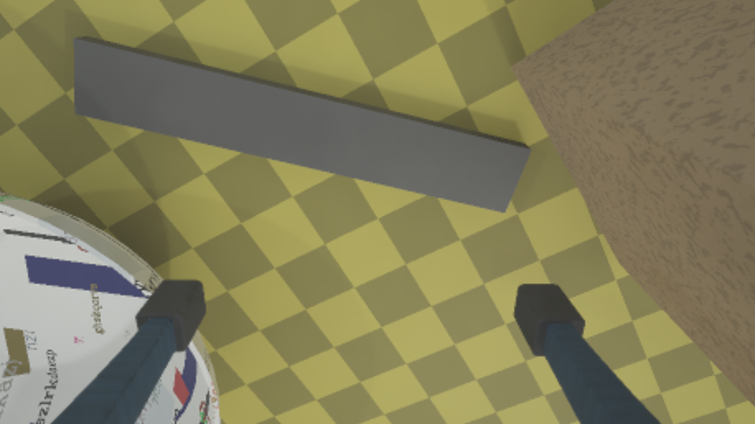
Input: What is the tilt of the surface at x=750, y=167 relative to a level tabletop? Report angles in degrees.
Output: 90
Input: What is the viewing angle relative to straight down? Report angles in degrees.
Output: 28
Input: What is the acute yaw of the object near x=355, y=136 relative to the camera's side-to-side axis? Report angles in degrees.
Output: 15
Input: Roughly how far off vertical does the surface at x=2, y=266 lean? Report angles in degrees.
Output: 90
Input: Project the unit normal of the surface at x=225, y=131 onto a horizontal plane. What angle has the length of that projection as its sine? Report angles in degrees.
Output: 0
